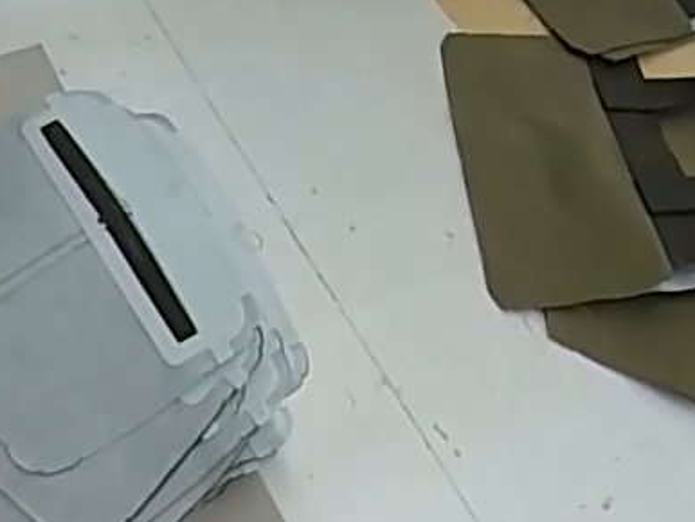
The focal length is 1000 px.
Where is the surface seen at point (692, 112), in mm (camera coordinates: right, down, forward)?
(247, -106, 705)

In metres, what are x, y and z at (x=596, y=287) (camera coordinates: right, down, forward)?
(0.153, 0.016, 0.617)

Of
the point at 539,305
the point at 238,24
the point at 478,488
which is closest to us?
the point at 478,488

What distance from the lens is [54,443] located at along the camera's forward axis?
47.5 cm

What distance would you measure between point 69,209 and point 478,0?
397mm

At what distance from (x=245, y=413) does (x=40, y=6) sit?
1.583 feet

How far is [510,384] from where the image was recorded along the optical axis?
59.3 centimetres

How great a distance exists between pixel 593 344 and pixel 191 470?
10.20 inches

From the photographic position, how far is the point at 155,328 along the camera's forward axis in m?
0.48

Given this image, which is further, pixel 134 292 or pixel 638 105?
pixel 638 105

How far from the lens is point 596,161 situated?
668mm

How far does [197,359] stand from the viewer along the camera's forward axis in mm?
480

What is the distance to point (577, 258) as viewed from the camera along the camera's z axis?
0.62 m

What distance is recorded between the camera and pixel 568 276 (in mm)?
619

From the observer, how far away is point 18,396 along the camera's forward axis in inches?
18.80

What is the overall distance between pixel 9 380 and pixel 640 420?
0.34 meters

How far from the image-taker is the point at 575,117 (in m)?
0.69

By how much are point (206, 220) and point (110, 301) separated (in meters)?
0.06

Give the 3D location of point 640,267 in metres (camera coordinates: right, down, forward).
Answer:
(0.181, 0.004, 0.620)

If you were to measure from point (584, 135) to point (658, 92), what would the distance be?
7.9cm

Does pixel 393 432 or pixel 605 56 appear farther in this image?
pixel 605 56

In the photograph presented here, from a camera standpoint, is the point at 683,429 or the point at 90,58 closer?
the point at 683,429

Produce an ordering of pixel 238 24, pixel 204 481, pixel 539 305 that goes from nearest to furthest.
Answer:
pixel 204 481 → pixel 539 305 → pixel 238 24
